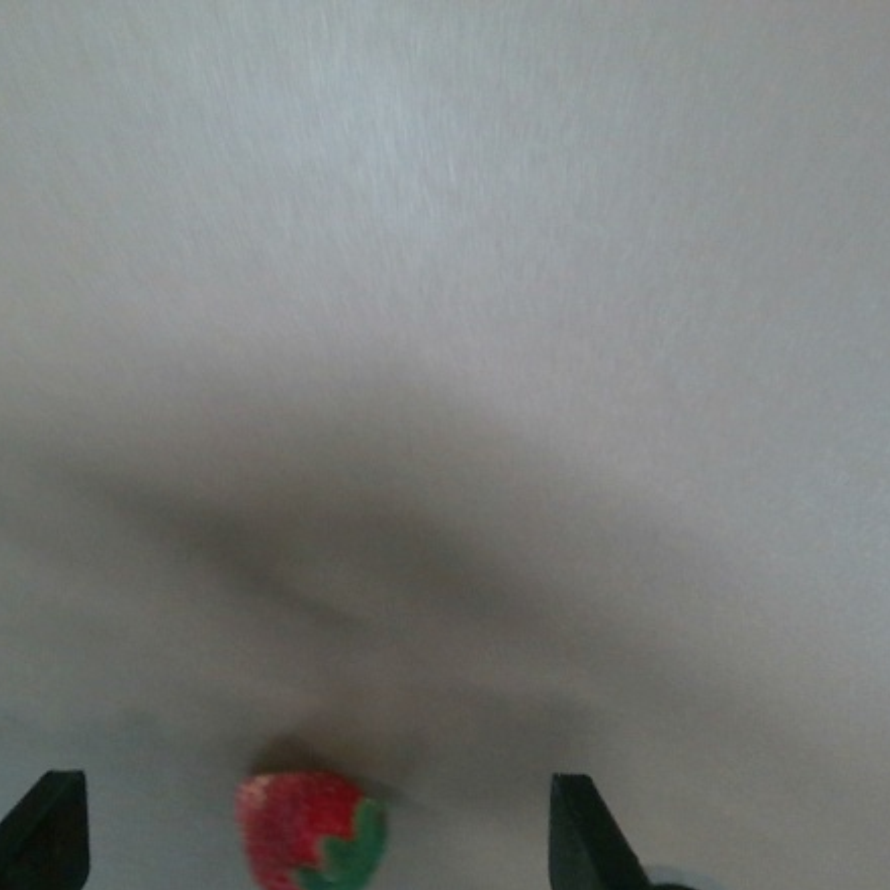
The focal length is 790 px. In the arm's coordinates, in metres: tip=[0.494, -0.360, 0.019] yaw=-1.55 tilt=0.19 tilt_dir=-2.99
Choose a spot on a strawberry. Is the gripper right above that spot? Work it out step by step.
Strawberry: pixel (312, 828)
Going straight down, the gripper lands at: (324, 726)
Gap right in the picture ≈ -0.002 m
Gap up in the picture ≈ -0.013 m
Picture right, in the arm's axes = (cos(yaw), sin(yaw)) = (cos(-1.55), sin(-1.55)) = (0.021, -1.000)
Picture up, in the arm's axes = (-sin(yaw), cos(yaw)) = (1.000, 0.021)
Move = gap right * picture right + gap up * picture up = -0.002 * (0.021, -1.000) + (-0.013) * (1.000, 0.021) = (-0.013, 0.002) m
New position = tip + move = (0.494, -0.360) + (-0.013, 0.002) = (0.481, -0.358) m
Length of the move = sqrt((-0.013)^2 + 0.002^2) = 0.013 m
Lined up (within 0.02 m)? 0.013 < 0.02, so yes
